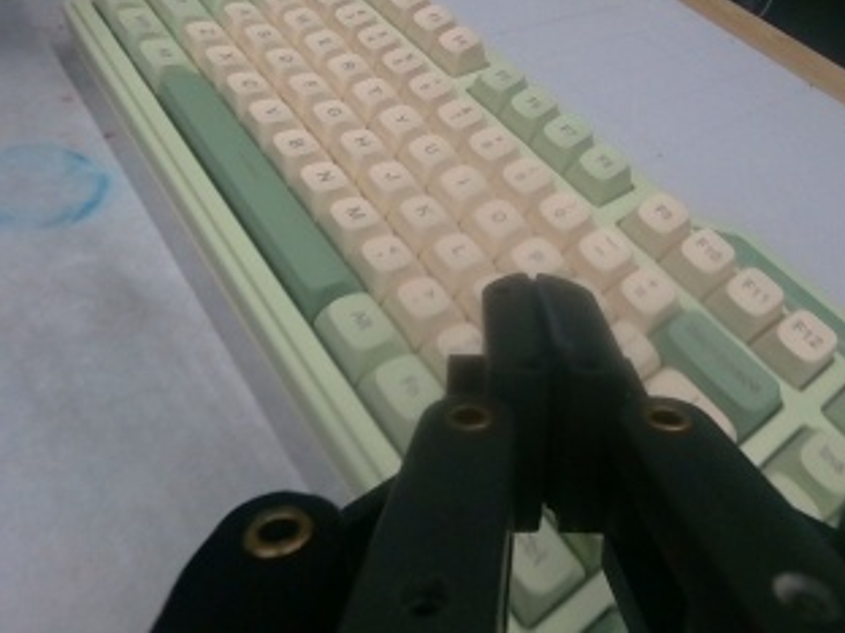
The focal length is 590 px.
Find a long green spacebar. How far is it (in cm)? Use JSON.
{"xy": [315, 274], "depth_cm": 16.2}
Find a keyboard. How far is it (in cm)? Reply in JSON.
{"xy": [383, 174], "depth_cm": 18.9}
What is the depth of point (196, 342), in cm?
17.4
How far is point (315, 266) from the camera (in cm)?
16.4
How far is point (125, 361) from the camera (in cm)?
16.6
